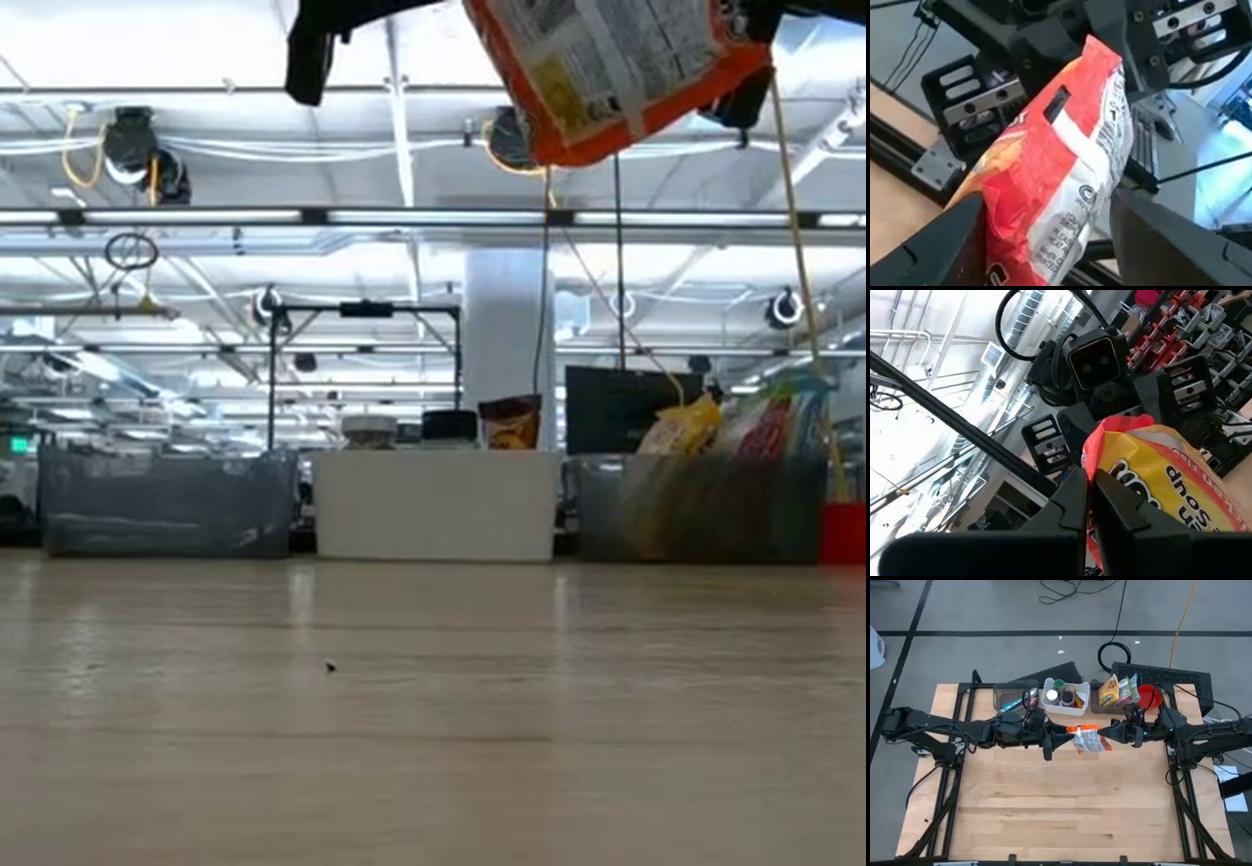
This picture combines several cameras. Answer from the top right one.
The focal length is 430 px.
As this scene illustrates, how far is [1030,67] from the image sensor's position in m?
0.223

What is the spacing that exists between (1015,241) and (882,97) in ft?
2.167

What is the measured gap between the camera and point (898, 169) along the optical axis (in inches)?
22.48

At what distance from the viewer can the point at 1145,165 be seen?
0.919 m

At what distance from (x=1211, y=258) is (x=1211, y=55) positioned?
0.667ft

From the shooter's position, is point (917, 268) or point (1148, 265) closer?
point (917, 268)

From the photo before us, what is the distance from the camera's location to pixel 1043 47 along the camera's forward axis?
21.4 centimetres

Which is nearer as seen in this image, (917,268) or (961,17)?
(917,268)

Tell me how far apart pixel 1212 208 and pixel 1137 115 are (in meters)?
2.794

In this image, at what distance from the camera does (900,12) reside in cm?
335.4

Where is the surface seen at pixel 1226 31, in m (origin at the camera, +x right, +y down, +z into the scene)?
(0.092, -0.063, 0.253)

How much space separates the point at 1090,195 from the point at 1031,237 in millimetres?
22

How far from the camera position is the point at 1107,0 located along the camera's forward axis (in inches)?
8.59

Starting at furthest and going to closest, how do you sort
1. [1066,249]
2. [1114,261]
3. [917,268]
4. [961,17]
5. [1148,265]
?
[961,17] > [1114,261] > [1066,249] > [1148,265] > [917,268]

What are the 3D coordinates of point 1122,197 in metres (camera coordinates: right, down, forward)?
(0.014, 0.013, 0.103)

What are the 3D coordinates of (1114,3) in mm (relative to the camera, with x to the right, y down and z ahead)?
(26, -70, 217)

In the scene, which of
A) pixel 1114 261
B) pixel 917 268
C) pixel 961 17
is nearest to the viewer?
pixel 917 268

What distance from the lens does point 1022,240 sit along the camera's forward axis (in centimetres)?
10.1

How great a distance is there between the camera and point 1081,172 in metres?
0.118

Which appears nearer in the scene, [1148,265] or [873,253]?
[1148,265]

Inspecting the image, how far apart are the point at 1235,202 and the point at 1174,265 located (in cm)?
431.0

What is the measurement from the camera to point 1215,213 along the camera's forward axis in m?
3.675

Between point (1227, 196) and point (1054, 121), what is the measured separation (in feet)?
14.085
